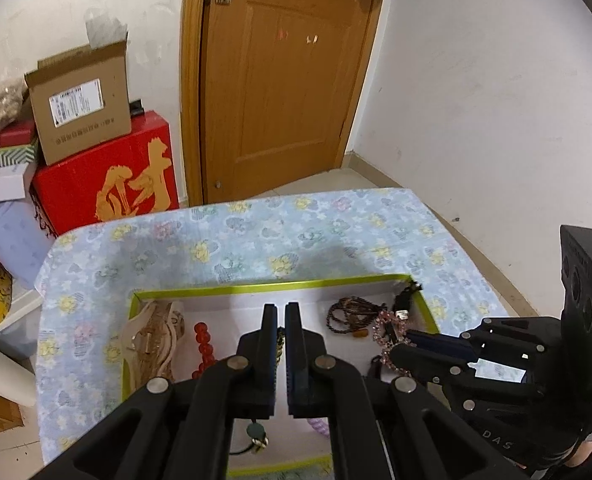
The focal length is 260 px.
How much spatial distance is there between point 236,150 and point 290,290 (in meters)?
0.835

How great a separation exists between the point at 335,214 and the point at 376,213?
0.071m

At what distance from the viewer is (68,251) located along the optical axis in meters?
0.233

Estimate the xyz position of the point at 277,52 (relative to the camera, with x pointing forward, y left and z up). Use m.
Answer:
(0.738, 0.052, 0.665)

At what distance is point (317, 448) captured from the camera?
15.7cm

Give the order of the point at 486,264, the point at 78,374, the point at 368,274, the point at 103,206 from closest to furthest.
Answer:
the point at 78,374 → the point at 368,274 → the point at 103,206 → the point at 486,264

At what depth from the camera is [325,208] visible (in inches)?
14.53

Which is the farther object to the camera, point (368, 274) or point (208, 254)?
point (368, 274)

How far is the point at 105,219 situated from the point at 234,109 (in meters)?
0.561

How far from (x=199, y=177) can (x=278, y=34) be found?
617 mm

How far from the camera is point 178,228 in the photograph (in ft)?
0.963

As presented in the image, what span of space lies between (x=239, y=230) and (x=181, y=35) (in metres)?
0.678

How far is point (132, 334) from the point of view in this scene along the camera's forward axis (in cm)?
15.4

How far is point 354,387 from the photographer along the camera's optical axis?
0.066 m

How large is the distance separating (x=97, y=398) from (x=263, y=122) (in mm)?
988

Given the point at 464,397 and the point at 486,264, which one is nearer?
the point at 464,397

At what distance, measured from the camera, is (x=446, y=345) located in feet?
0.455

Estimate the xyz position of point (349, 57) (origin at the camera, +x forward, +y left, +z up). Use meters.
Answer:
(0.955, -0.258, 0.837)

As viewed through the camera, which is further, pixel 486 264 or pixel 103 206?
pixel 486 264

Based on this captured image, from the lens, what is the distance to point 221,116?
792mm

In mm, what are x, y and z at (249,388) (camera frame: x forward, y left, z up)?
(69, 14, -46)

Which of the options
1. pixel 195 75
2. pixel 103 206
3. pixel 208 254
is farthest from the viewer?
pixel 195 75

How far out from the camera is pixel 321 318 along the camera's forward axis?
24.3 centimetres
